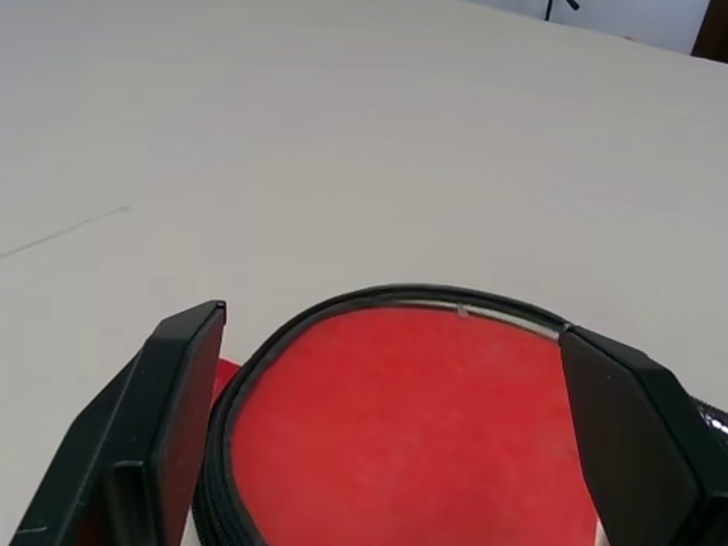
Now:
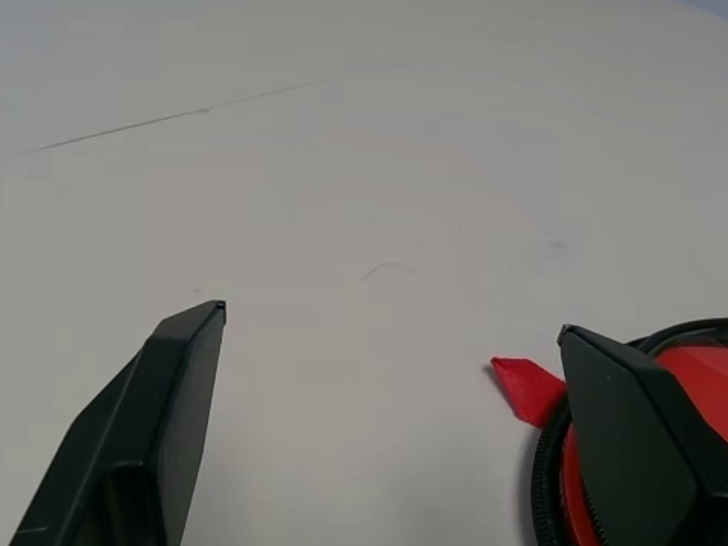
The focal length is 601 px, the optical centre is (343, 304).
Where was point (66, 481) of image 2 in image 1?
on the gripper
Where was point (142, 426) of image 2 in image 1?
on the gripper
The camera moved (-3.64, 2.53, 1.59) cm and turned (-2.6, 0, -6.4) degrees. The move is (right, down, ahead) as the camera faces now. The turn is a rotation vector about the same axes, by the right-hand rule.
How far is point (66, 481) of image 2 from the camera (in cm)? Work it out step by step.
Same point in image 1: it moves with the camera, so can't triangulate
Estimated depth ≈ 7.4 cm
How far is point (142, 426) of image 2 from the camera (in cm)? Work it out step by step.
Same point in image 1: it moves with the camera, so can't triangulate
Estimated depth ≈ 8.2 cm
